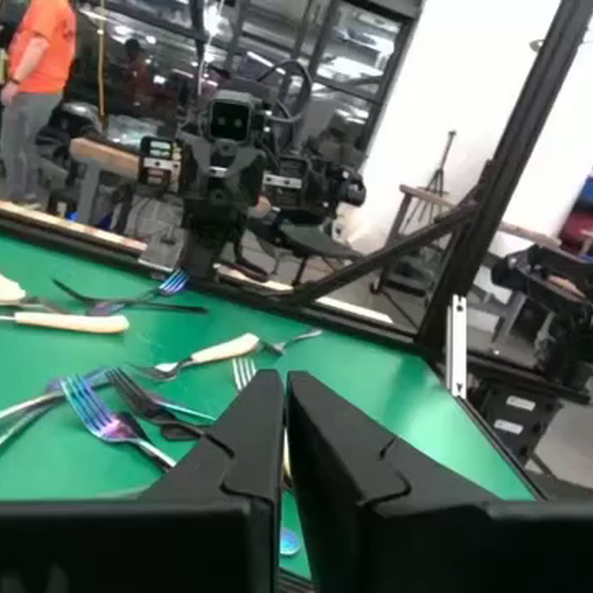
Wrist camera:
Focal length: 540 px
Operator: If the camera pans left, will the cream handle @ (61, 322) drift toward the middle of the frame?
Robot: Yes
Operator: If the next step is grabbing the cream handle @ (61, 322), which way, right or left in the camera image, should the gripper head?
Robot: Left
